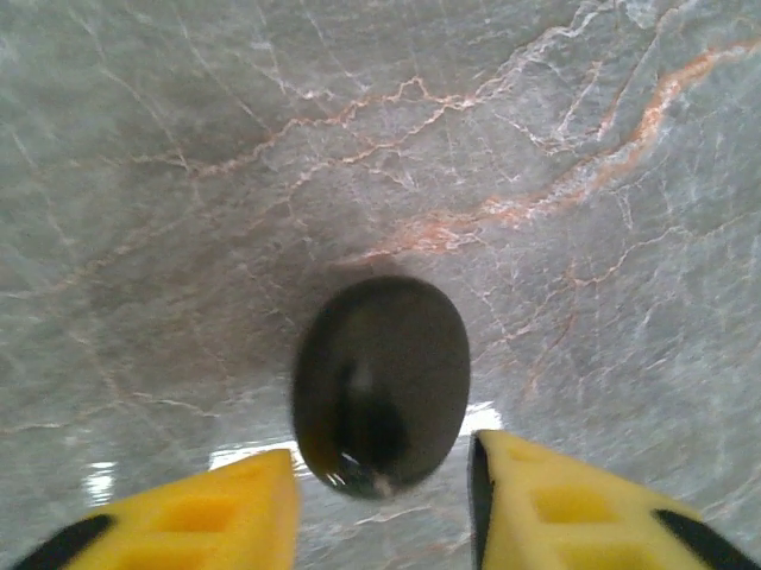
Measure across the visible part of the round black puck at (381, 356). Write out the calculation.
Actual span ≈ 5.0 cm
Edge pixels: (375, 499), (385, 276)
Apparent span = √((385 - 375)² + (499 - 276)²) = 223 px
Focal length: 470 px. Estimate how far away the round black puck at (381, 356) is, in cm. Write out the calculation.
Depth = focal length · actual span / apparent span = 470 · 5.0 / 223 = 10.5 cm
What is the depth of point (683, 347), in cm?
16.1
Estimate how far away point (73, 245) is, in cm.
9.4
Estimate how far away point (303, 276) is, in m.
0.11
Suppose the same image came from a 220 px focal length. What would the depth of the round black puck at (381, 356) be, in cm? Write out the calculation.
Depth = focal length · actual span / apparent span = 220 · 5.0 / 223 = 4.9 cm
